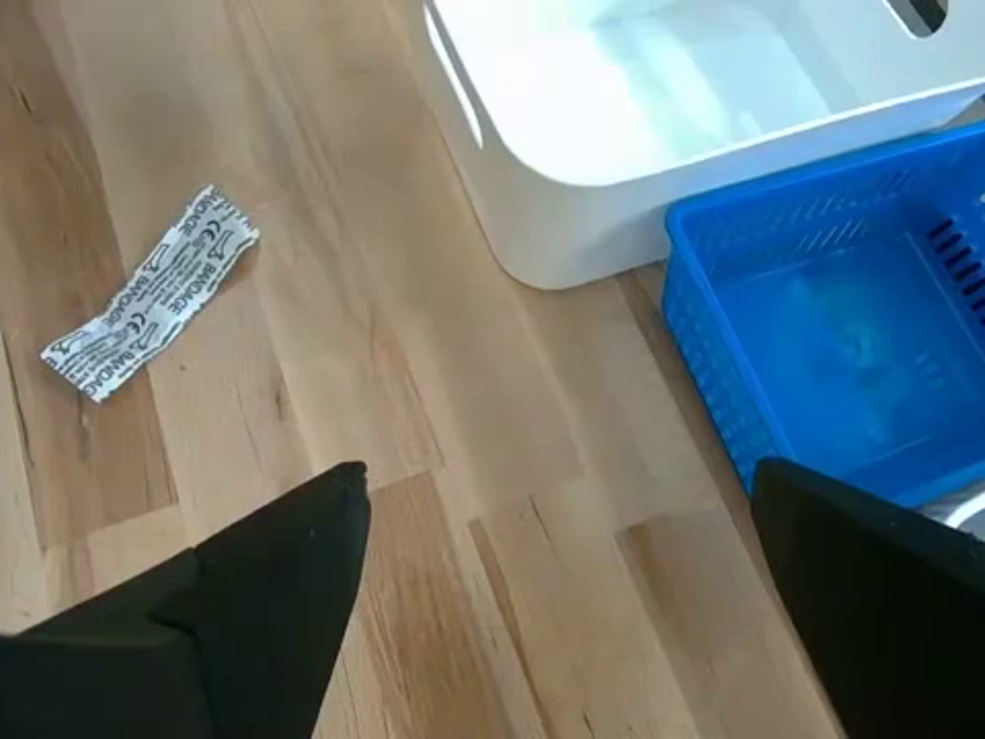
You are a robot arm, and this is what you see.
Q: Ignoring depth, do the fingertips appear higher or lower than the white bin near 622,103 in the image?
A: lower
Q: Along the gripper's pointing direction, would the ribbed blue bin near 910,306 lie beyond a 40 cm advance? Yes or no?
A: no
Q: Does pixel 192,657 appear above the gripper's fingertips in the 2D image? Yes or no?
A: no
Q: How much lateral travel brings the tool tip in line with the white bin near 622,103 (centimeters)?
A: 3.9 cm right
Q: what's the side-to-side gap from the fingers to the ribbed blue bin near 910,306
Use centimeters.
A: 15.6 cm right
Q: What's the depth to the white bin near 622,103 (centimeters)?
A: 29.9 cm
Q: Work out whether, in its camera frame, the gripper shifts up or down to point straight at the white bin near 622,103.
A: up
